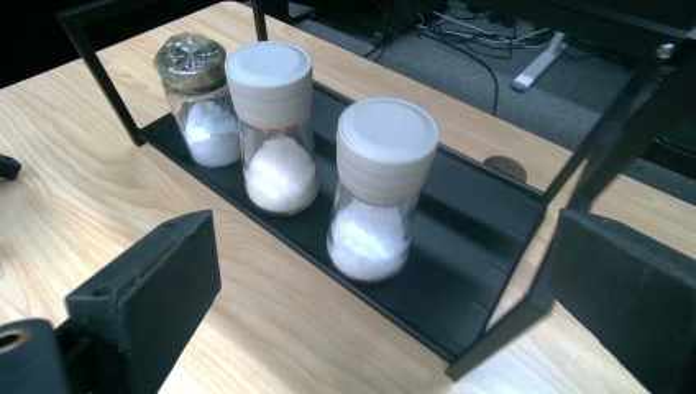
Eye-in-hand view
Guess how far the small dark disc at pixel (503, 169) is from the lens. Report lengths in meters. 0.404 m from the camera.
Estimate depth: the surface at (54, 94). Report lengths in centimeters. Looks like 44.0 cm.
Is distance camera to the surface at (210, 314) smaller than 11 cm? No
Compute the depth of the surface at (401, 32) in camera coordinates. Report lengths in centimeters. Roughly 203.4 cm from the viewpoint.
